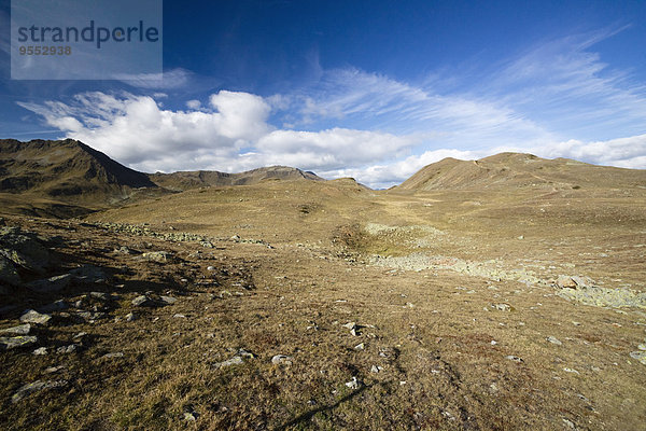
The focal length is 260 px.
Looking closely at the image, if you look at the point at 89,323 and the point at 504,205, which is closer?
the point at 89,323

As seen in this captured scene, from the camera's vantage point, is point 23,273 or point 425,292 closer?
point 23,273

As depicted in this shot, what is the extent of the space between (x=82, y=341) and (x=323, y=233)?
110 ft

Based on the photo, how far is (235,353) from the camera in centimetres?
831

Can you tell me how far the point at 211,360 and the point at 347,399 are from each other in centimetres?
418

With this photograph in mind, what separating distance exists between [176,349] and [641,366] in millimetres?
16374

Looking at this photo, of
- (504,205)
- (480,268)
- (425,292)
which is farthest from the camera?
(504,205)

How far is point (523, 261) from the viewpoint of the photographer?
2455cm

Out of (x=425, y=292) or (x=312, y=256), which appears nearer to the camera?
(x=425, y=292)

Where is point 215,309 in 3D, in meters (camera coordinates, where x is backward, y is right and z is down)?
(-11.46, -4.79, 4.21)

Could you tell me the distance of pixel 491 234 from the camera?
38.2m

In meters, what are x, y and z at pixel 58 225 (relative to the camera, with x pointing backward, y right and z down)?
(-23.78, -24.53, 0.95)

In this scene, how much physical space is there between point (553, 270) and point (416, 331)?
17587 millimetres

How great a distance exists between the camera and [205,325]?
9844 millimetres

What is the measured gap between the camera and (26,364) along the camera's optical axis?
633 centimetres

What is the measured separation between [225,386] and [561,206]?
60.8 meters

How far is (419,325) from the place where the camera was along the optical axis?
1185cm

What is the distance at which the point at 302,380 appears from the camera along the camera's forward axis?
291 inches

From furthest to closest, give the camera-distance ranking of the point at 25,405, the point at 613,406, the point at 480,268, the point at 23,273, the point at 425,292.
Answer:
the point at 480,268
the point at 425,292
the point at 23,273
the point at 613,406
the point at 25,405

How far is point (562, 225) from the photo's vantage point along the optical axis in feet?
123

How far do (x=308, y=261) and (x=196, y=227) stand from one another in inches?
1058

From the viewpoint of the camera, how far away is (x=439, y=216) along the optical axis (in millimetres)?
55656

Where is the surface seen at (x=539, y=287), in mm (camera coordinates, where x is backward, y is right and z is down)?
(-18375, 15554, 5133)
